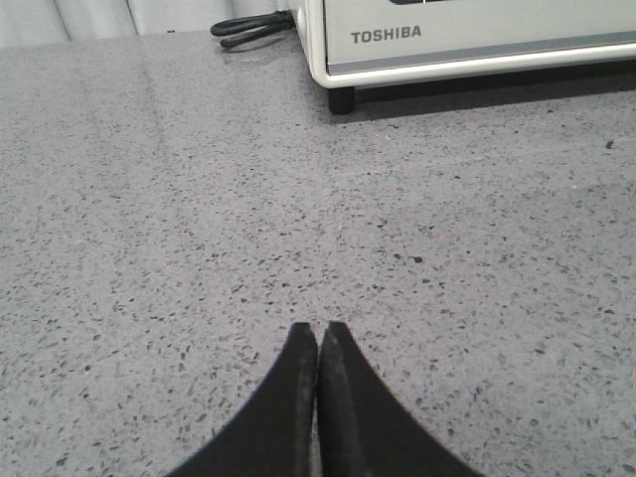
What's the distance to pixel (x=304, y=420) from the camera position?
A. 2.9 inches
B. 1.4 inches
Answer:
A
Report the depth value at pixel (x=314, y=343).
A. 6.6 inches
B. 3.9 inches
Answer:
B
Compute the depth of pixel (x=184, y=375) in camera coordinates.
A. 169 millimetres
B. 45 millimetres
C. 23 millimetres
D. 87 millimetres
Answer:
A
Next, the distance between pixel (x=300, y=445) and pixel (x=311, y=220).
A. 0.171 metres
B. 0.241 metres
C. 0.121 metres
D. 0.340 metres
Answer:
A
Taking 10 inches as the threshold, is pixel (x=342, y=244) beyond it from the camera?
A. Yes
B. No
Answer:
B
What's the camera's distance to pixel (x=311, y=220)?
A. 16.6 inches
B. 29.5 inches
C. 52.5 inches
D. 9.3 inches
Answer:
D
